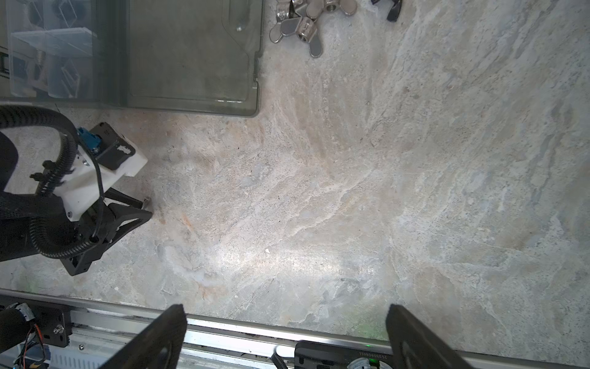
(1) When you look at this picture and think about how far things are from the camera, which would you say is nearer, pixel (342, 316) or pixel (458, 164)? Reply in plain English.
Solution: Comparing pixel (342, 316) with pixel (458, 164), the nearer to the camera is pixel (458, 164).
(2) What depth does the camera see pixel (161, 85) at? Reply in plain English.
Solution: Pixel (161, 85) appears at a camera distance of 29.9 centimeters.
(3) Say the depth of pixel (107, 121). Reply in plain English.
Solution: Seen from the camera, pixel (107, 121) lies at a depth of 32.5 centimeters.
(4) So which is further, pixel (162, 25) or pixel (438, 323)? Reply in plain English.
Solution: Between pixel (162, 25) and pixel (438, 323), the one lying at greater depth is pixel (162, 25).
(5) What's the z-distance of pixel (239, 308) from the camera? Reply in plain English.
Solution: In camera coordinates, pixel (239, 308) has a depth of 30.4 centimeters.
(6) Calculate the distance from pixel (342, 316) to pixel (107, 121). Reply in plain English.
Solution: As the crow flies, pixel (342, 316) to pixel (107, 121) is 44.2 centimeters.
